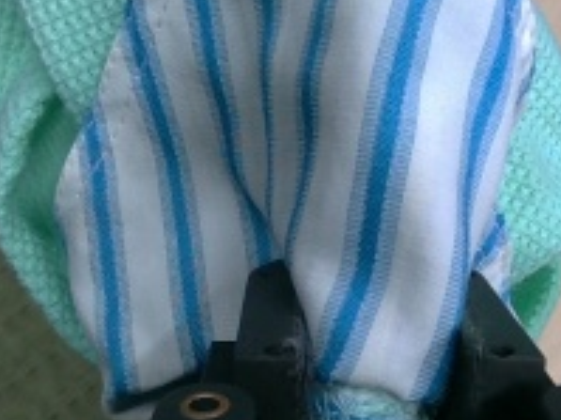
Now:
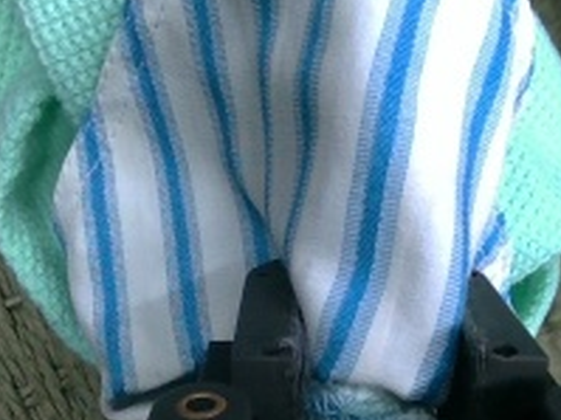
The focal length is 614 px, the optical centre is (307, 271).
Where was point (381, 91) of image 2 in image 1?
moved
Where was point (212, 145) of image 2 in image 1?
moved
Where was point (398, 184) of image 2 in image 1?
moved
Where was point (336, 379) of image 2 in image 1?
moved
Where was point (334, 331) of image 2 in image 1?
moved
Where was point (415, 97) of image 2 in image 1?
moved
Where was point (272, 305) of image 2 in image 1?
on the gripper
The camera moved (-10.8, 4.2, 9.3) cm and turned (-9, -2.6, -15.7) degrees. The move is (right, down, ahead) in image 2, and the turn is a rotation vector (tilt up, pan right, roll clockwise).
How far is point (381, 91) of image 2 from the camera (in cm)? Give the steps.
In image 1: it moved, so can't triangulate
Estimated depth ≈ 7.5 cm
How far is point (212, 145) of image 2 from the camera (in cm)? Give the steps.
In image 1: it moved, so can't triangulate
Estimated depth ≈ 9.4 cm
